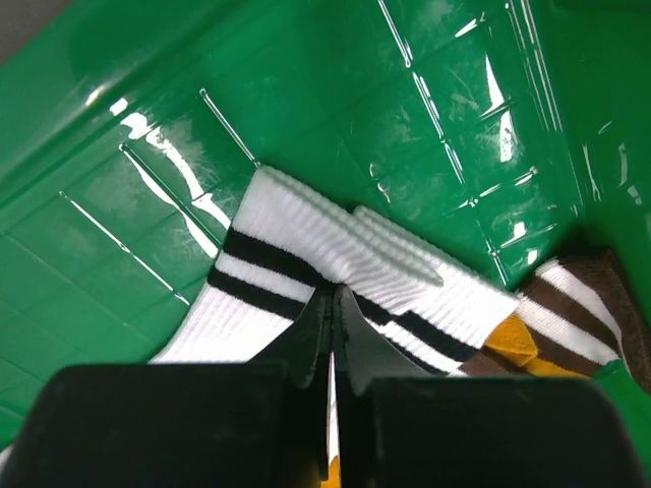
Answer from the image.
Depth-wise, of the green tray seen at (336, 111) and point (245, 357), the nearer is the green tray seen at (336, 111).
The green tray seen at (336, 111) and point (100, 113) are 6.6 cm apart.
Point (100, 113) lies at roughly 11.0 cm from the camera.
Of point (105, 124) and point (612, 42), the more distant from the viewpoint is point (105, 124).
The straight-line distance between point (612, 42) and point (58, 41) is 13.3 cm.
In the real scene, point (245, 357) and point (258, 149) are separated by 8.6 cm, point to point.
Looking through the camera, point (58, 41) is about 10.0 cm away.
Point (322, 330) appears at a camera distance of 10.0 cm.
